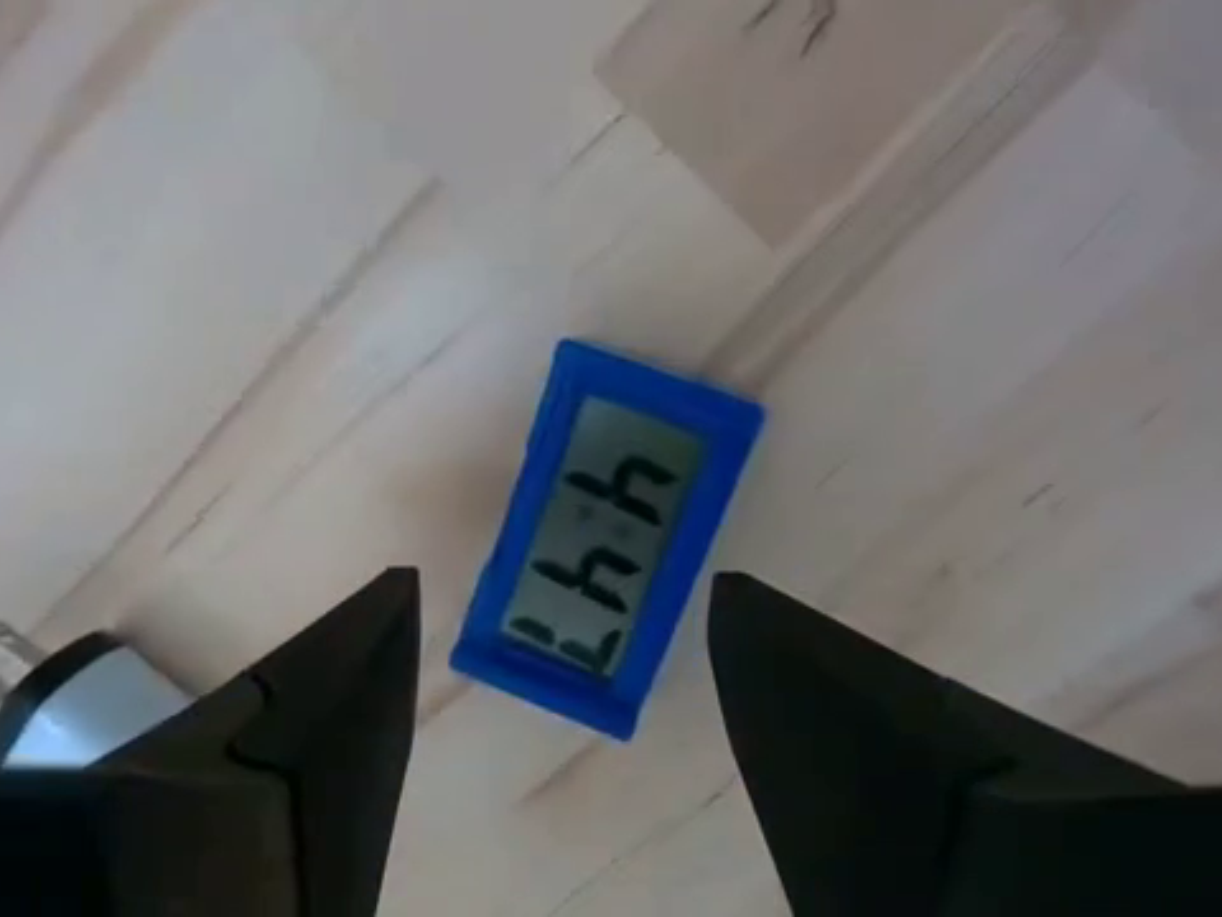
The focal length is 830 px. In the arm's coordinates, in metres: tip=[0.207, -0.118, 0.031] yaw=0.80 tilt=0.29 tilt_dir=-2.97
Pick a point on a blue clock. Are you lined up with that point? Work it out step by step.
Blue clock: pixel (604, 538)
Where the gripper would land: (598, 540)
Gap right in the image ≈ 0.001 m
Gap up in the image ≈ 0.000 m
Image right, in the arm's axes = (cos(yaw), sin(yaw)) = (cos(0.80), sin(0.80)) = (0.697, 0.717)
Image up, in the arm's axes = (-sin(yaw), cos(yaw)) = (-0.717, 0.697)
Move = gap right · image right + gap up · image up = 0.001 · (0.697, 0.717) + 0.000 · (-0.717, 0.697) = (0.001, 0.001) m
New position = tip + move = (0.207, -0.118) + (0.001, 0.001) = (0.208, -0.117) m
Length of the move = √(0.001² + 0.001²) = 0.001 m
Lined up (within 0.02 m)? 0.001 < 0.02, so yes
